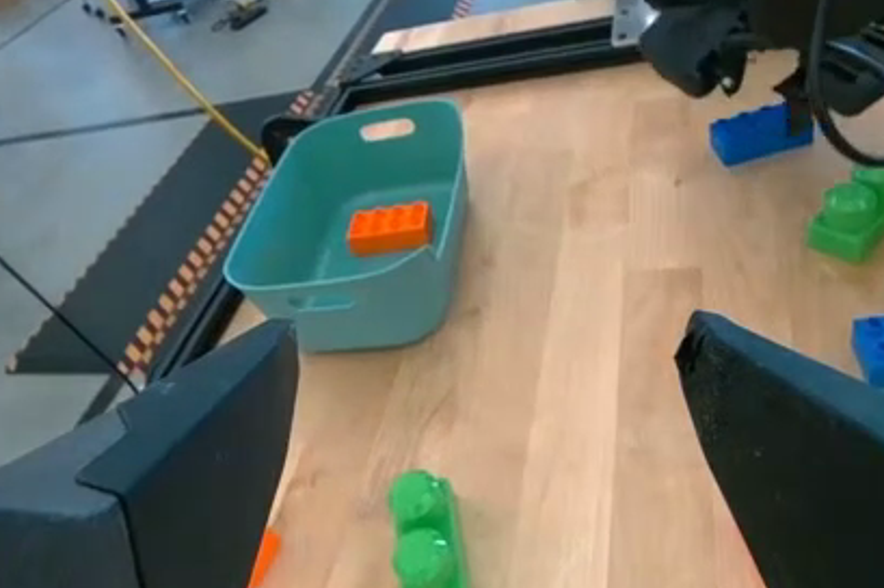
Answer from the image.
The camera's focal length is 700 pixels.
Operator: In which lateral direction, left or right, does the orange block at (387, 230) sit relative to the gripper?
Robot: The answer is left.
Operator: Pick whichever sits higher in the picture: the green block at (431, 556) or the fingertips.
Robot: In the picture, the fingertips appear higher than the green block at (431, 556).
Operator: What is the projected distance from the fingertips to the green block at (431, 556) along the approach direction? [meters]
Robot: Roughly 0.153 m.
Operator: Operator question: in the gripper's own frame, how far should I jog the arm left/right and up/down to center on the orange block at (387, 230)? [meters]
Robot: To center the orange block at (387, 230) on the tool axis, the gripper moves 0.041 m left and 0.126 m down.
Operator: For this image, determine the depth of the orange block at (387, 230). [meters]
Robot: Approximately 0.550 m.
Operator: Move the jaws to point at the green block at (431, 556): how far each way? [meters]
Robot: Move the gripper 0.008 m left and 0.189 m down.
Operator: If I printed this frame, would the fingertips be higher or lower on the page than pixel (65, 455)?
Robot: The fingertips are higher in the frame.
